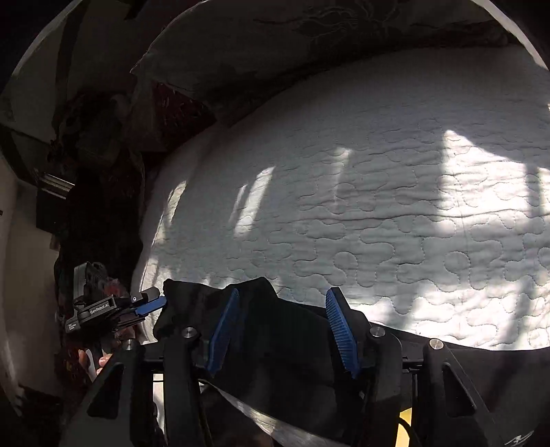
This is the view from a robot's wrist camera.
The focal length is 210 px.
Checking: how far is the spot at (169, 220) from my camera right now? Give it in inches.
17.1 inches
I'm checking: the spot at (234, 210) further than 6 inches from the camera? True or false?
true
Who's closer to the camera, the spot at (213, 107) or the spot at (205, 76)?
the spot at (205, 76)
Please report how much more distance separates the camera from the spot at (116, 205) than from the spot at (263, 241). Give it in inches.
16.7 inches
depth of the spot at (407, 207)
Give it in inches.
5.8 inches
